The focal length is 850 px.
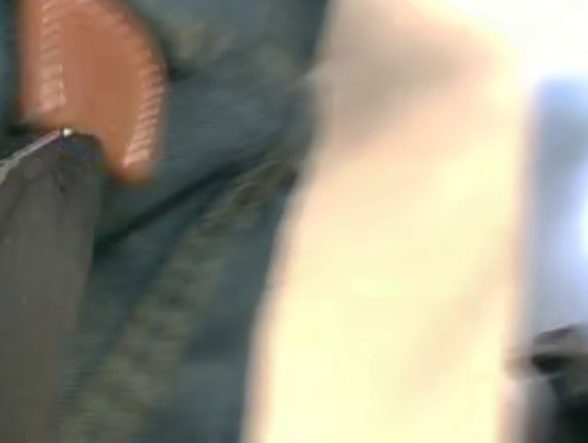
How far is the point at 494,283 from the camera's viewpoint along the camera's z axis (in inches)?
11.88

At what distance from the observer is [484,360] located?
288 mm

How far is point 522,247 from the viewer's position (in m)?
0.319

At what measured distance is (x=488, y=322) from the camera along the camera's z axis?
29.4 centimetres

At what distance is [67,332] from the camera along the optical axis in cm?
9.3

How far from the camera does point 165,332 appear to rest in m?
0.174

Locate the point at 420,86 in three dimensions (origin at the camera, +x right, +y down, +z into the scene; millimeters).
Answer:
(45, -48, 296)

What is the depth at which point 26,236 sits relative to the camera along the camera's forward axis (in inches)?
2.99

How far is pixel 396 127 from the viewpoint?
0.282 m

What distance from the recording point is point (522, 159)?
33.2cm

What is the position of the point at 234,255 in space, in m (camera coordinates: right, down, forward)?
(-0.014, 0.007, 0.193)
